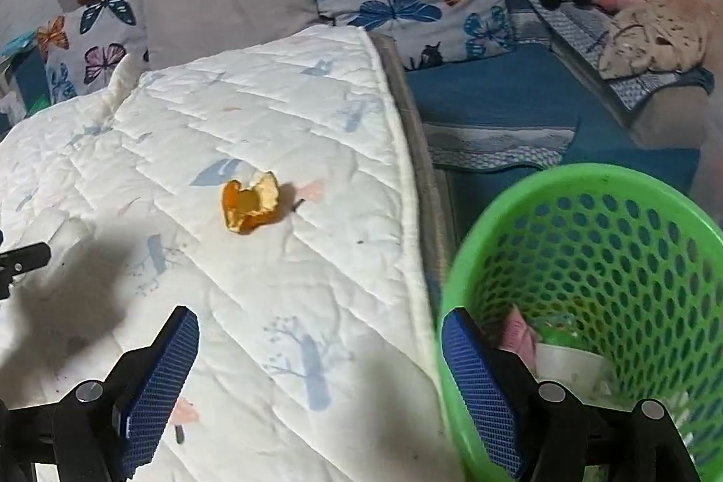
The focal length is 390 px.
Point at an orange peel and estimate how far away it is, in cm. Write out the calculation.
Pixel: (250, 201)
Opposite edges: (220, 211), (280, 197)
Apparent size = √((280 − 220)² + (211 − 197)²) = 62 px
True size ≈ 4.5 cm
Distance from the camera = focal length × true size ÷ apparent size = 390 × 4.5 ÷ 62 = 28.3 cm
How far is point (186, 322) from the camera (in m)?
0.105
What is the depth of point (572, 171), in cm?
24.9
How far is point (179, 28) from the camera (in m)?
1.078
